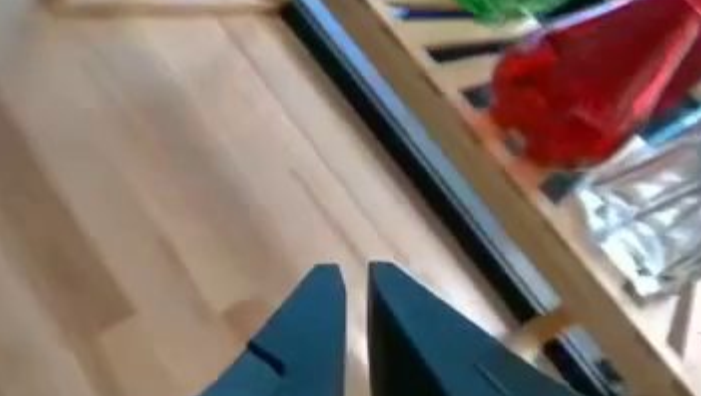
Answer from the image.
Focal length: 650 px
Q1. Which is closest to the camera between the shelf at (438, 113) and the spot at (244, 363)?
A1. spot at (244, 363)

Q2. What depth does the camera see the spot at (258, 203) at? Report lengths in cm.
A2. 42.7

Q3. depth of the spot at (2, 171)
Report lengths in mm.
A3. 308

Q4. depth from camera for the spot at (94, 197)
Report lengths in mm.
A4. 338

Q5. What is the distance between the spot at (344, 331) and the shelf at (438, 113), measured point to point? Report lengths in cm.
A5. 21.6

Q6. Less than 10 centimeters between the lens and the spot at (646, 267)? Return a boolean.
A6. false

